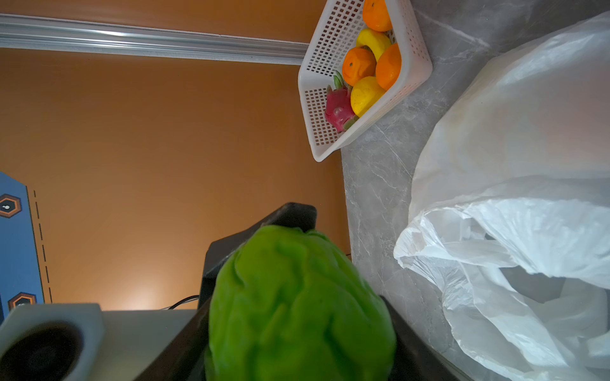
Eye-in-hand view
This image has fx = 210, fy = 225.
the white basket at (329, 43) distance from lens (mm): 524
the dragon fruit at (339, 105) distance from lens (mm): 494
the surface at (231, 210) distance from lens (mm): 606
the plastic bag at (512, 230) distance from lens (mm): 138
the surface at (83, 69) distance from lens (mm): 498
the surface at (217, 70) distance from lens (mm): 601
